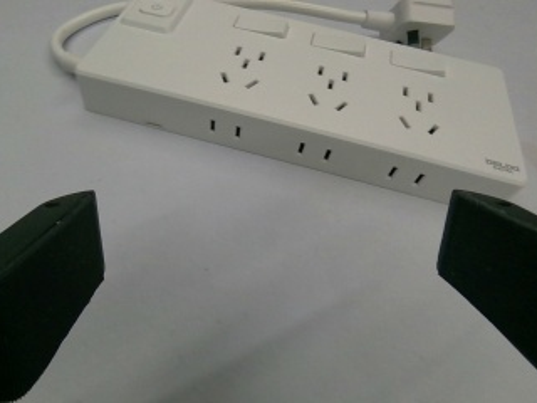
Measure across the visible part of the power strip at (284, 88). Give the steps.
Physical size ≈ 21.0 cm
Edge pixels: (98, 42), (518, 147)
Size in pixels = √((518 − 98)² + (147 − 42)²) = 433 px
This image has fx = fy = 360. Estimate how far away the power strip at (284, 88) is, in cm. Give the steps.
Distance from the camera = focal length × physical size / size in pixels = 360 × 21.0 / 433 = 17.5 cm
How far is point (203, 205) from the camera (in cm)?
16.5
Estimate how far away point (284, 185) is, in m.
0.174
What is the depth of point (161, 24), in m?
0.193
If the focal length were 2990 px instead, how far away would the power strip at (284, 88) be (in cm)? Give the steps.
Distance from the camera = focal length × physical size / size in pixels = 2990 × 21.0 / 433 = 145.0 cm
